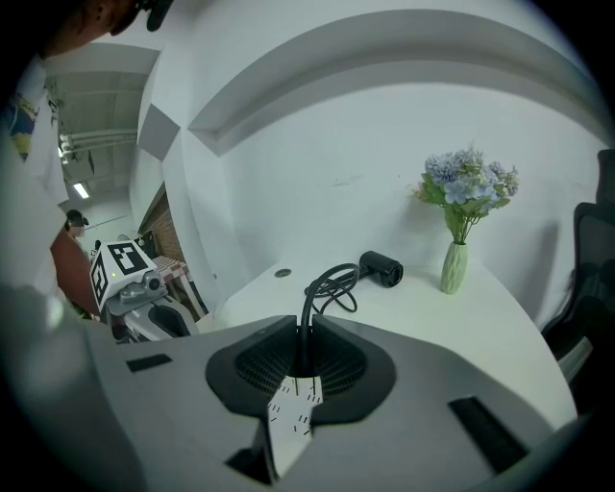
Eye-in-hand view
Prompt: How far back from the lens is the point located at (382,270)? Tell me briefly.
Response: Roughly 0.351 m.

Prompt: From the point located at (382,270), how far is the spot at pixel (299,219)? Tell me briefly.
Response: About 0.344 m apart.

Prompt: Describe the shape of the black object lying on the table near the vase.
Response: It is a short, roughly cylindrical object with a round end.

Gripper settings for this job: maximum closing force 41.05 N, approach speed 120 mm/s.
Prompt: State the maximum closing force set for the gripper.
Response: The maximum closing force is set to 41.05 N.

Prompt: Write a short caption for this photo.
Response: A gripper holds a black cable over a white table with a vase of blue flowers beside a white wall.

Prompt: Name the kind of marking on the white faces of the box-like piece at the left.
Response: Black square fiducial-style markers

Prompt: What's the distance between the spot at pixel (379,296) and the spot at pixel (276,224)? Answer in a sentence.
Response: It's about 0.467 m.

